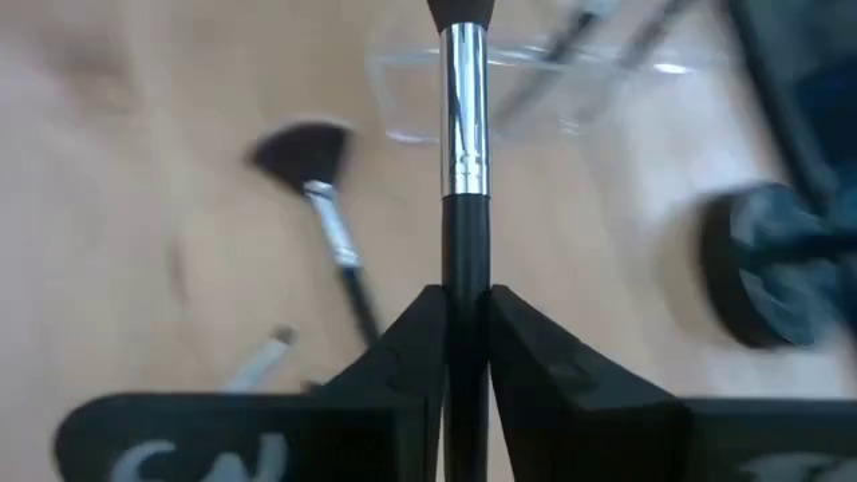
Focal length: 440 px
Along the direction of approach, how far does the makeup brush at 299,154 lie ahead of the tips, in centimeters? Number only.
10.8
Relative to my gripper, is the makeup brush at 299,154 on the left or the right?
left
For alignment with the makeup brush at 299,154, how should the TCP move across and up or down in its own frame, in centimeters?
left 7.1 and up 2.3
